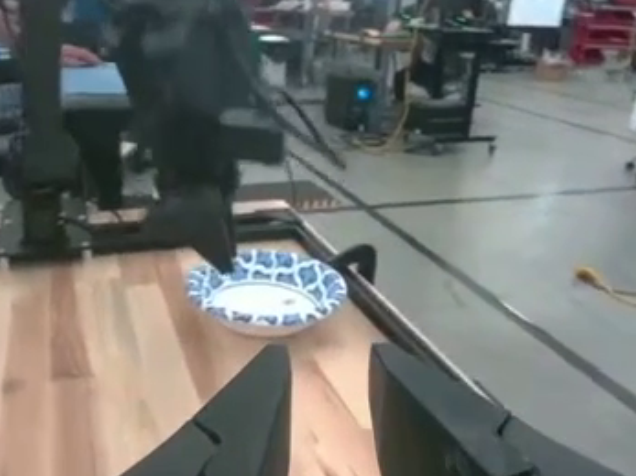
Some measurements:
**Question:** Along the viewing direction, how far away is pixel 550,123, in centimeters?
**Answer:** Somewhere near 589.7 cm.

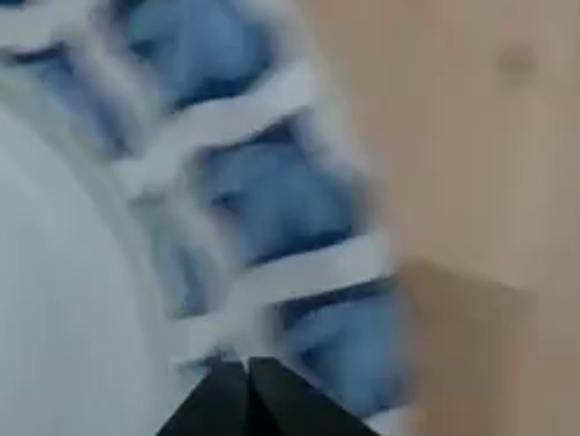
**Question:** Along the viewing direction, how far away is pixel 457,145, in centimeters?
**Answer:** Somewhere near 17.1 cm.

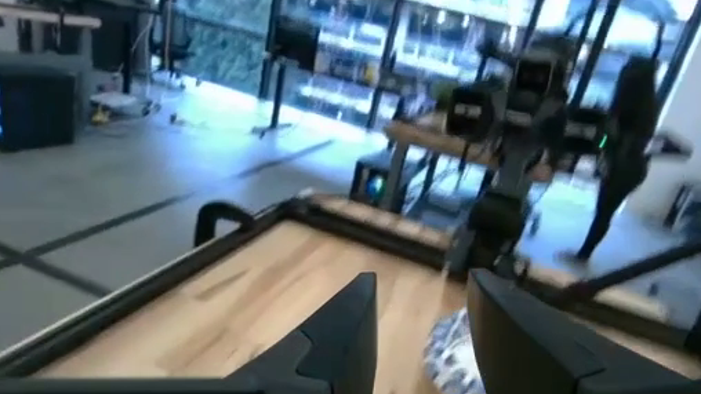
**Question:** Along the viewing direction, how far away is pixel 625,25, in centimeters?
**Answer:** Somewhere near 413.6 cm.

